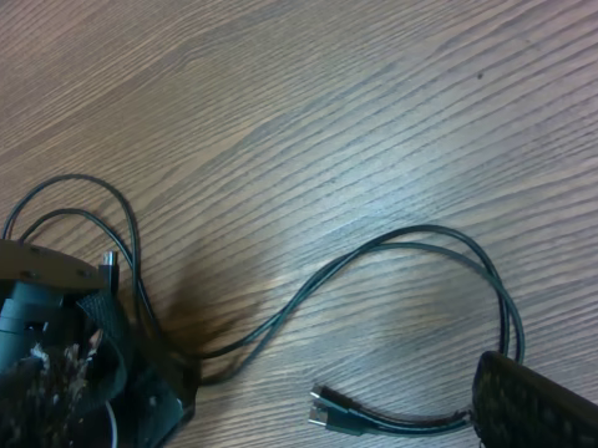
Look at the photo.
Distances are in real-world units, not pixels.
Point (425, 387) and point (312, 298) are 10.2 centimetres apart.
Point (593, 154) and point (64, 388) are 32.5 centimetres apart.
Point (378, 112) and point (336, 49) are 6.3 centimetres apart.
Given point (234, 132) and point (425, 387), the farther one from the lens is point (234, 132).
Point (336, 49) is farther from the camera than point (593, 154) by 4.4 centimetres.
From the camera's viewpoint, the closer of point (378, 112) and point (64, 388) is point (64, 388).
Measured from the camera, point (312, 298) is 31.3 centimetres away.
